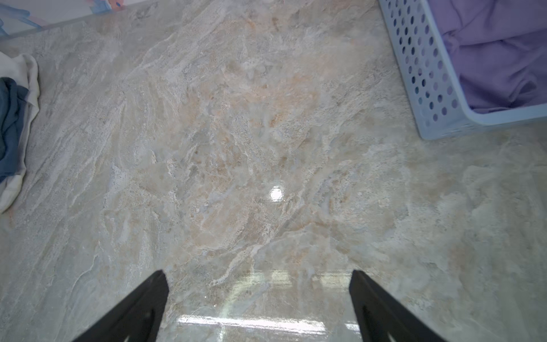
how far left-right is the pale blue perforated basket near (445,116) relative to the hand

right: 19.9 centimeters

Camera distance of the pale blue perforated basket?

21.2 centimeters

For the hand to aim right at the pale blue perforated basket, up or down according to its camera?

up

